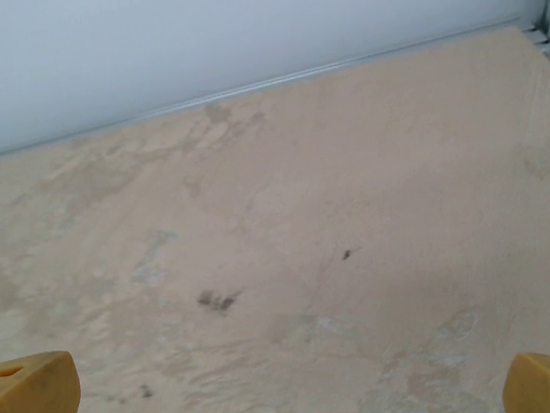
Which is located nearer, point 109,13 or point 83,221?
point 83,221

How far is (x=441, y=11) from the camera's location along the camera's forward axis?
0.509m

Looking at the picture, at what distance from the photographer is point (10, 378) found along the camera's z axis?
79mm

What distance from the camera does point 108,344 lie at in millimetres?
306

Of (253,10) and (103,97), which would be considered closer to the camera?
(253,10)

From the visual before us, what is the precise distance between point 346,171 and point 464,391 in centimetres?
19.6

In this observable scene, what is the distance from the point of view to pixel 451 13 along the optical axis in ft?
1.674

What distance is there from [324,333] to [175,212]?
18.6 cm

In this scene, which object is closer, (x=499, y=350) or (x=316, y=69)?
(x=499, y=350)

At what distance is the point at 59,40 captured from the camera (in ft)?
1.711

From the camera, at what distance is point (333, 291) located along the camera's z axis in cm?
28.5

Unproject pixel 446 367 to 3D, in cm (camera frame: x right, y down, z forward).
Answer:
(9.7, 9.1, 23.2)

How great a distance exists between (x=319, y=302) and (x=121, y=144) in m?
0.320

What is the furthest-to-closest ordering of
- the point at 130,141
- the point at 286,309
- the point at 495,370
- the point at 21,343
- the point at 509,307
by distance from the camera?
1. the point at 130,141
2. the point at 21,343
3. the point at 286,309
4. the point at 509,307
5. the point at 495,370

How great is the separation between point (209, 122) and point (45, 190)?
19.1cm

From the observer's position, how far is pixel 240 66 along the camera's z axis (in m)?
0.551

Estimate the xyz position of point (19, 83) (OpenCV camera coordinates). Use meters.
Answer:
(-0.330, -0.159, 0.561)

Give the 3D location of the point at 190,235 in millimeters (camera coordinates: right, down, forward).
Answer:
(-71, 24, 360)

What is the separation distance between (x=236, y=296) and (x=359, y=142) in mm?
180

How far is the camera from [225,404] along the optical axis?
0.827 feet

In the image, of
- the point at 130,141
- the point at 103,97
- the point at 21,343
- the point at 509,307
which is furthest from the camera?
the point at 103,97

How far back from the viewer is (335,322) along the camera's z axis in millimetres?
269

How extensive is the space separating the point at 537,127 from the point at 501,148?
3.8 centimetres
